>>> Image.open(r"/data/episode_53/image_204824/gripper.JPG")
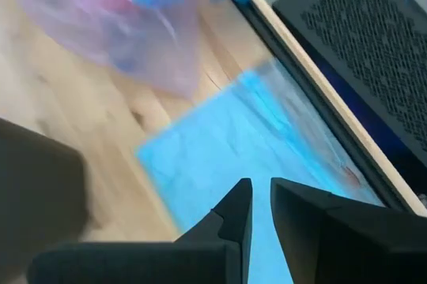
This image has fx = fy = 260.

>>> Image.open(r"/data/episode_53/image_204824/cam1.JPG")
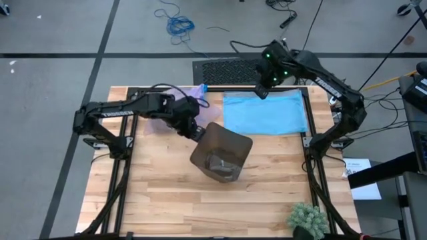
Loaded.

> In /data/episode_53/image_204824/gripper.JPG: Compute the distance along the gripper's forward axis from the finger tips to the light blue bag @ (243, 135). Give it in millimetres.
259 millimeters
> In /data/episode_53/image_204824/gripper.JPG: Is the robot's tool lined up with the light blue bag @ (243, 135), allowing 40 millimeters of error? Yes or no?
No
